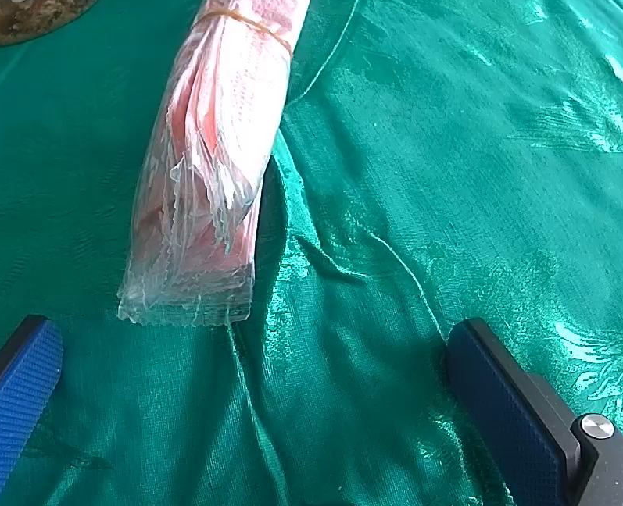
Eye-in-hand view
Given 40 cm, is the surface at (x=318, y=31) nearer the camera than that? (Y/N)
Y

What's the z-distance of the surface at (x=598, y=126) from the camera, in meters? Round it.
~0.17 m

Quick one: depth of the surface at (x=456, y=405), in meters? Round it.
~0.11 m

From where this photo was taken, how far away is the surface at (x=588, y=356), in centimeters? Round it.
~12 cm

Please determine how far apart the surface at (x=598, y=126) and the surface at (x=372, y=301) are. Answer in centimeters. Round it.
~13 cm

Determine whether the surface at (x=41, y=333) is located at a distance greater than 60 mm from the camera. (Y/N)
Y

